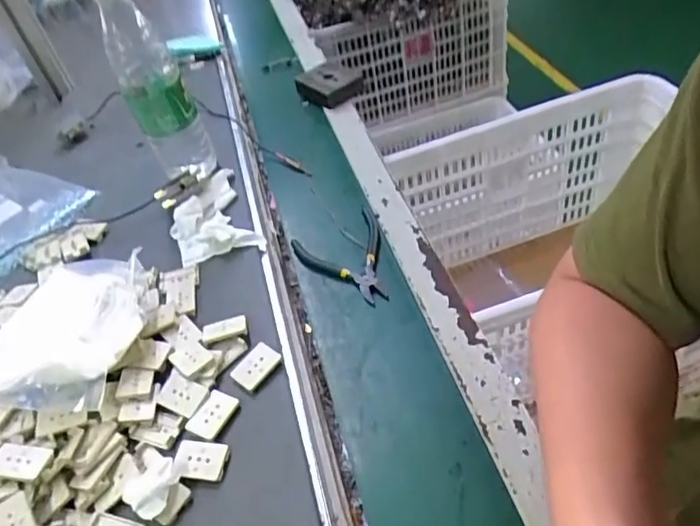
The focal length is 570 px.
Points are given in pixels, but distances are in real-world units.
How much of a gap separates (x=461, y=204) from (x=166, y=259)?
1.974ft

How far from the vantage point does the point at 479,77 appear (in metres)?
1.798

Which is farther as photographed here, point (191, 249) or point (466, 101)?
point (466, 101)

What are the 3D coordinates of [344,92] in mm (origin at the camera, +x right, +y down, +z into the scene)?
(-9, -257, 865)

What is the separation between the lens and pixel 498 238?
3.669ft

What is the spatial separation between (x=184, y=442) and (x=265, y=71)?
1.979 ft

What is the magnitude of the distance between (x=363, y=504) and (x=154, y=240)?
1.146 ft

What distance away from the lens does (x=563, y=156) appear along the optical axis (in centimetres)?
105.8

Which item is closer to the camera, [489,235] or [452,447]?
[452,447]

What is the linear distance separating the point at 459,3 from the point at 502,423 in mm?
1766

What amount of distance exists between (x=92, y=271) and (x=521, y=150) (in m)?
0.775

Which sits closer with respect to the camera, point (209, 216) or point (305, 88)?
point (209, 216)

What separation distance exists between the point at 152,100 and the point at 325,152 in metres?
0.234

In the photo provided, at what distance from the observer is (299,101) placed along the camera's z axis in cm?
78.2

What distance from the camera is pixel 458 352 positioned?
0.484 meters

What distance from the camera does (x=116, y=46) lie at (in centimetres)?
54.7

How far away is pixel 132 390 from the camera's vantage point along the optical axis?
45.8cm

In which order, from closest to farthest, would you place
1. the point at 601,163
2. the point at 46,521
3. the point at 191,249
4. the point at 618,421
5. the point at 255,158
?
1. the point at 618,421
2. the point at 46,521
3. the point at 191,249
4. the point at 255,158
5. the point at 601,163

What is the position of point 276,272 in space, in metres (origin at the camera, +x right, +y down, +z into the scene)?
(-0.076, 0.010, 0.588)

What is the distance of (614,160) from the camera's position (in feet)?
3.640

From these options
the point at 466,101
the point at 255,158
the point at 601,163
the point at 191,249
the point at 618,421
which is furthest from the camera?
the point at 466,101

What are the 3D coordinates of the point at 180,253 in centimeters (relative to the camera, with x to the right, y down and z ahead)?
(-17.5, -1.0, 59.2)

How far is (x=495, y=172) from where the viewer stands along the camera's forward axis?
40.67 inches
